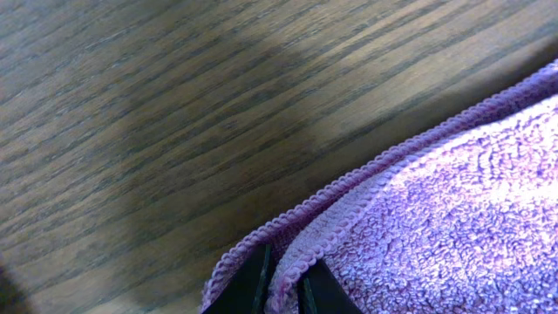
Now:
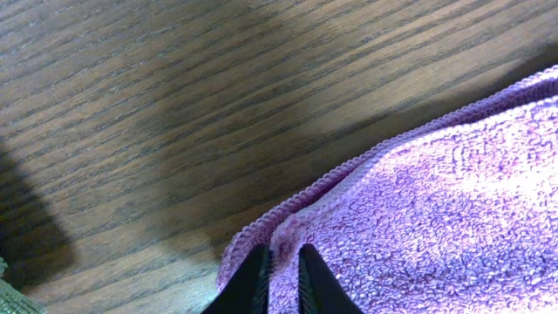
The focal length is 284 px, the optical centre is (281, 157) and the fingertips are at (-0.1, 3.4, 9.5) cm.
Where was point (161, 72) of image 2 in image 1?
[117, 86]
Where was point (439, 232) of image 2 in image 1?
[466, 254]
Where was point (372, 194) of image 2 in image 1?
[379, 213]
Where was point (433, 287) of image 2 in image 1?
out of view
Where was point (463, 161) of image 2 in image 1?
[492, 169]
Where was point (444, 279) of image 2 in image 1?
[477, 312]
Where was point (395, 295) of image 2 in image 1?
out of view
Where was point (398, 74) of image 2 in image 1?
[403, 66]
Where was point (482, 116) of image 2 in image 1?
[510, 109]
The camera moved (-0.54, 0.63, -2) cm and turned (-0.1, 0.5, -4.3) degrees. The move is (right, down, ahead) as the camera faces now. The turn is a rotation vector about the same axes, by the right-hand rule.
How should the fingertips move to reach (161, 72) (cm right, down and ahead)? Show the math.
In image 1: (117, 86)
Lens distortion: small
With the camera's turn undone = (117, 86) rotated by (0.1, -0.5, 4.3) degrees = (119, 73)
Shift in x = 119 - 161 = -42 px
Pixels from centre = 119 - 281 = -162 px
Depth = (focal length * move right - pixels from centre * move ahead) / shift = (284 * (-0.54) - (-162) * (-2)) / (-42) = (-153.36 - 324) / (-42) = -477.36 / (-42) = 11.4 cm
Right of the camera = (x - centre x) * depth / focal length = (161 - 281) * 11.4 / 284 = -4.8 cm
Down from the camera = (y - centre y) * depth / focal length = (72 - 157) * 11.4 / 284 = -3.4 cm
From the fingertips = (right, down, depth) - fingertips = (-4.8, -3.4, 11.4) - (-0.1, 3.4, 9.5) = (-4.7, -6.8, 1.9) cm
Between the fingers? no
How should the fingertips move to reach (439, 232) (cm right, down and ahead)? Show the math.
In image 1: (466, 254)
Lens distortion: small
With the camera's turn undone = (466, 254) rotated by (0.1, -0.5, 4.3) degrees = (455, 266)
Shift in y = 266 - 232 = 34 px
Pixels from centre = 266 - 157 = 109 px
Depth = (focal length * move down - pixels from centre * move ahead) / shift = (284 * 0.63 - 109 * (-2)) / 34 = (178.92 - (-218)) / 34 = 396.92 / 34 = 11.7 cm
Right of the camera = (x - centre x) * depth / focal length = (439 - 281) * 11.7 / 284 = 6.5 cm
Down from the camera = (y - centre y) * depth / focal length = (232 - 157) * 11.7 / 284 = 3.1 cm
From the fingertips = (right, down, depth) - fingertips = (6.5, 3.1, 11.7) - (-0.1, 3.4, 9.5) = (6.6, -0.3, 2.2) cm
Between the fingers? no
